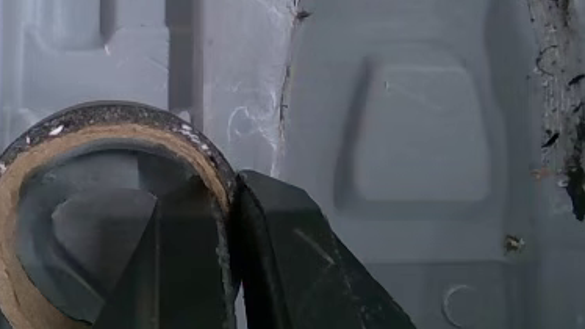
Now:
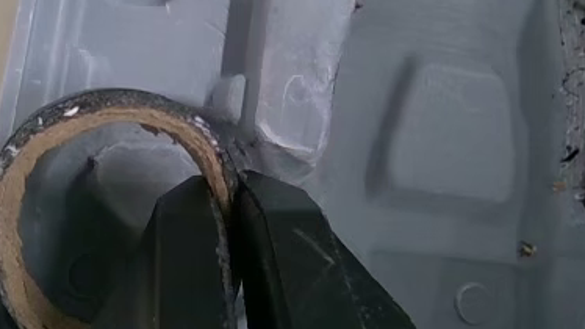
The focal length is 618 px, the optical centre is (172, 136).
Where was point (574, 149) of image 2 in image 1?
[554, 133]
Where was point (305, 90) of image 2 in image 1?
[250, 121]
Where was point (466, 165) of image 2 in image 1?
[438, 166]
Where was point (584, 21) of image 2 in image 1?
out of view
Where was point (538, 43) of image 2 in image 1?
[506, 23]
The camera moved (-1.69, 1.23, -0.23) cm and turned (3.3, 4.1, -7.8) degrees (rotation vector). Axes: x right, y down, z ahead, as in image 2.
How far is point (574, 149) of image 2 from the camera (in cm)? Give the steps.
In image 1: (554, 133)
Lens distortion: small
Corrected for the turn = (554, 133) rotated by (-3.3, -4.1, 7.8) degrees = (491, 215)
Disparity in x = 491 - 574 = -83 px
Pixels from centre = 491 - 172 = 319 px
Depth = (focal length * move right - pixels from centre * move ahead) / disparity = (618 * (-1.69) - 319 * (-0.23)) / (-83) = (-1044.42 - (-73.37)) / (-83) = -971.05 / (-83) = 11.7 cm
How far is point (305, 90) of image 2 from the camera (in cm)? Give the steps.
In image 1: (250, 121)
Lens distortion: small
Corrected for the turn = (250, 121) rotated by (-3.3, -4.1, 7.8) degrees = (204, 164)
Disparity in x = 204 - 305 = -101 px
Pixels from centre = 204 - 172 = 32 px
Depth = (focal length * move right - pixels from centre * move ahead) / disparity = (618 * (-1.69) - 32 * (-0.23)) / (-101) = (-1044.42 - (-7.36)) / (-101) = -1037.06 / (-101) = 10.3 cm
